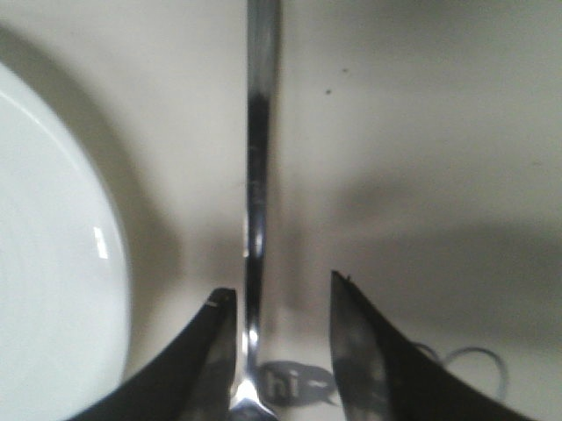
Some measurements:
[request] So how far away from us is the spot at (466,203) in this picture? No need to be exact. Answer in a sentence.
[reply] I'd estimate 143 millimetres.
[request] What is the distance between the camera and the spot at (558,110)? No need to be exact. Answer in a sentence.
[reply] It's roughly 136 millimetres from the lens.
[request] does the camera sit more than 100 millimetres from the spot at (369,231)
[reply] Yep.
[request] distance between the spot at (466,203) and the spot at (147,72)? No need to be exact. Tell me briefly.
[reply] Estimated: 114 millimetres.
